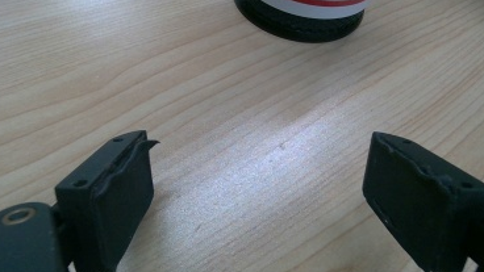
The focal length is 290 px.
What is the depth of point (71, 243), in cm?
6.7
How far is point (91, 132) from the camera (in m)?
0.122
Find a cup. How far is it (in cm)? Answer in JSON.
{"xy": [304, 15], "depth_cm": 14.9}
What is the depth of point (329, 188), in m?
0.121
